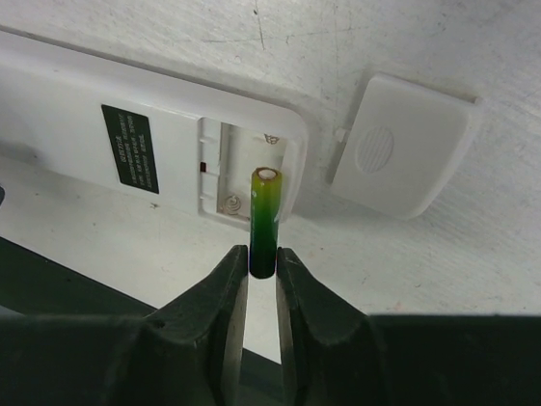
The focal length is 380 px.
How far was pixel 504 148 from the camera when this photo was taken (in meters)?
0.117

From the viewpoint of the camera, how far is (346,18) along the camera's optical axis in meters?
0.103

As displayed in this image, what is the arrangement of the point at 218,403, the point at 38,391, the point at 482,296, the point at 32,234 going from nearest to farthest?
the point at 38,391 < the point at 218,403 < the point at 482,296 < the point at 32,234

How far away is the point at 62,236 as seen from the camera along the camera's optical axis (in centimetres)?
23.4

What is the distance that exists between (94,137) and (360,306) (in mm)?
150

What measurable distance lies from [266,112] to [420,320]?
0.095 metres

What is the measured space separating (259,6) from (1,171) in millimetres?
174

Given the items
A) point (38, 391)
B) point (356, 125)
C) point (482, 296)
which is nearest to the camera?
point (38, 391)

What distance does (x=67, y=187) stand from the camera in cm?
19.5

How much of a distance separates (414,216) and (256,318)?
13.6 cm

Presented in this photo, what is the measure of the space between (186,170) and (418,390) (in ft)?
0.381

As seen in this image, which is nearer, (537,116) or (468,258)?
(537,116)

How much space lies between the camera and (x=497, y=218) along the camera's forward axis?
0.137 m

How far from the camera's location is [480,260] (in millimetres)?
154

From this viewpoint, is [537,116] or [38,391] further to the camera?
[537,116]

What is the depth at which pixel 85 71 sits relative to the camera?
4.77 inches

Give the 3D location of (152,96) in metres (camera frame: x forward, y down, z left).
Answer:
(0.118, -0.033, 0.037)

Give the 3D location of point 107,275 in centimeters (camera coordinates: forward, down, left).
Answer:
(25.5, 4.9, 11.0)

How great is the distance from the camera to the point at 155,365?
0.039 meters

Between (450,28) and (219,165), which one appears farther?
(219,165)

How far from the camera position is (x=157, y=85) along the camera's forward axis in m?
0.122

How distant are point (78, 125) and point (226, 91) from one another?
2.13 inches

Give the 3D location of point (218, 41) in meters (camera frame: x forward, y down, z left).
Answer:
(0.117, -0.050, 0.016)
